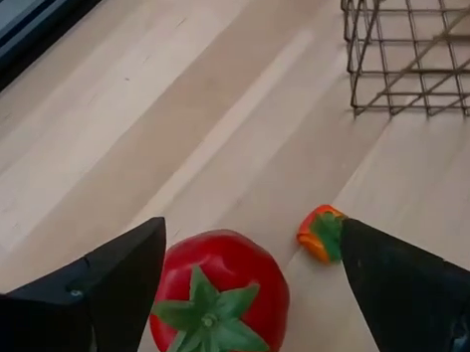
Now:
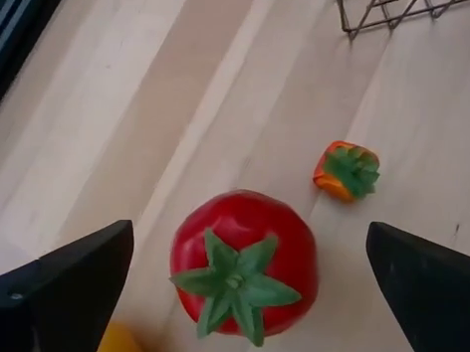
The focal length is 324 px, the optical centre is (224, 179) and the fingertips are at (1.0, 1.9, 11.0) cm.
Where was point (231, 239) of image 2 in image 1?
[216, 279]
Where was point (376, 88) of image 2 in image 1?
[369, 164]
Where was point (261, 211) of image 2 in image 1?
[248, 258]
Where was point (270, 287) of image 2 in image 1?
[241, 333]
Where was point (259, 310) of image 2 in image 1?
out of view
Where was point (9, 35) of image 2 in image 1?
[38, 24]
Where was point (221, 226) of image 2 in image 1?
[209, 264]
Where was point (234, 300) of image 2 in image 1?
[205, 339]
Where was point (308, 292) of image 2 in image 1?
[274, 345]
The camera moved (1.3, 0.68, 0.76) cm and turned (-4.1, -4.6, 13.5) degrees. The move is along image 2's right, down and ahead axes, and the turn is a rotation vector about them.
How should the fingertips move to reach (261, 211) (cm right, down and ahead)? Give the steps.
Same point in image 1: (248, 258)
Lens distortion: small
With the camera's turn undone = (248, 258) rotated by (4.1, 4.6, -13.5) degrees = (289, 224)
Parallax in x = 289 - 261 = 28 px
Pixels from centre = 289 - 224 = 65 px
Depth = (focal length × move right - pixels from centre × move ahead) / parallax = (324 × 1.3 - 65 × 0.76) / 28 = (421.2 - 49.4) / 28 = 371.8 / 28 = 13.3 cm
Right of the camera = (x - centre x) × depth / focal length = (261 - 224) × 13.3 / 324 = 1.5 cm
Down from the camera = (y - centre y) × depth / focal length = (211 - 179) × 13.3 / 324 = 1.3 cm
From the fingertips = (right, down, depth) - fingertips = (1.5, 1.3, 13.3) - (1.0, 1.9, 11.0) = (0.5, -0.6, 2.3) cm
Between the fingers? no
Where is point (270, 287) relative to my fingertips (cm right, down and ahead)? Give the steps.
Same point in image 1: (241, 333)
Lens distortion: small
With the camera's turn undone = (241, 333) rotated by (4.1, 4.6, -13.5) degrees = (298, 296)
Parallax in x = 298 - 270 = 28 px
Pixels from centre = 298 - 224 = 74 px
Depth = (focal length × move right - pixels from centre × move ahead) / parallax = (324 × 1.3 - 74 × 0.76) / 28 = (421.2 - 56.24) / 28 = 364.96 / 28 = 13.0 cm
Right of the camera = (x - centre x) × depth / focal length = (270 - 224) × 13.0 / 324 = 1.8 cm
Down from the camera = (y - centre y) × depth / focal length = (287 - 179) × 13.0 / 324 = 4.3 cm
From the fingertips = (right, down, depth) - fingertips = (1.8, 4.3, 13.0) - (1.0, 1.9, 11.0) = (0.8, 2.4, 2.0) cm
Between the fingers? no
